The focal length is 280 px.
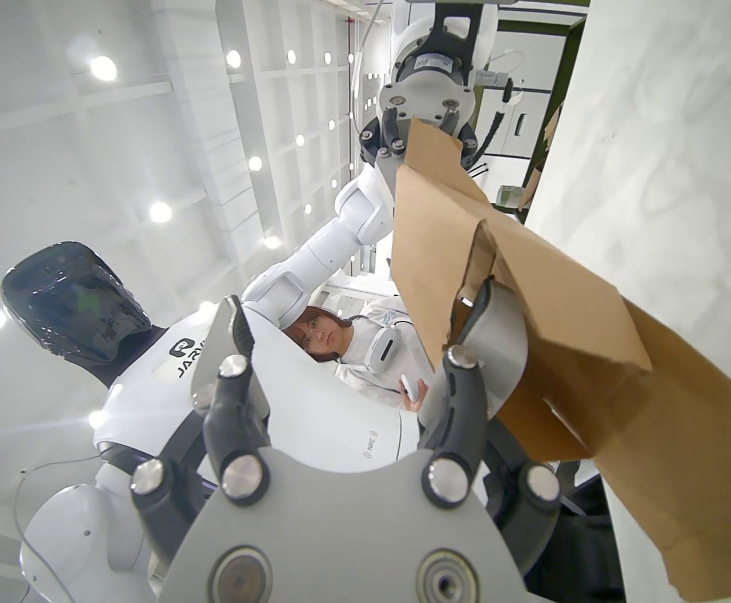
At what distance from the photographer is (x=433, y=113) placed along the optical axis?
189 millimetres

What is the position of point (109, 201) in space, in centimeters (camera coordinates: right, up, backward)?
(-329.9, 115.6, -343.8)

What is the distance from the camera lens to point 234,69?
4285 mm

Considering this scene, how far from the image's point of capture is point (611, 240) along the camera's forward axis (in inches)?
11.40

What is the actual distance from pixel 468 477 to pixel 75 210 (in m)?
4.801

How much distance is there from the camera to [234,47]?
4.139 meters

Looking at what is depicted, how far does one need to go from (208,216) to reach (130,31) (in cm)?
257.8

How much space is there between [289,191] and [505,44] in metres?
5.379

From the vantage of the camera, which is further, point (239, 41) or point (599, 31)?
point (239, 41)

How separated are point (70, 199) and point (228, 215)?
2.019m

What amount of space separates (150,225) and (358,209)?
4.516 m

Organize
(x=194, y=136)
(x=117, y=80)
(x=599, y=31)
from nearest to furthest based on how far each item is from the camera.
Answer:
(x=599, y=31)
(x=117, y=80)
(x=194, y=136)

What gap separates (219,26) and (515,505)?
6160 millimetres

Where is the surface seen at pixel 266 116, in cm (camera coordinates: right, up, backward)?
(-166.2, 315.0, -486.9)

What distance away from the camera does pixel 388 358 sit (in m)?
0.913

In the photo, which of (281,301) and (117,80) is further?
(117,80)

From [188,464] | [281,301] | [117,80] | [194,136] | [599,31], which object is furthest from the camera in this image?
[194,136]

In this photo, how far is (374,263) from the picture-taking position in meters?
6.161

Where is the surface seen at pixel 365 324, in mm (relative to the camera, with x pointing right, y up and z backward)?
(26, -134, -1004)

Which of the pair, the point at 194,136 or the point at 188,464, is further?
the point at 194,136

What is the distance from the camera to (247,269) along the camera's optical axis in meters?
5.090

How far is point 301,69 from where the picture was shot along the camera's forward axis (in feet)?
17.318

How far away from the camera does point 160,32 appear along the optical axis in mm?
3338
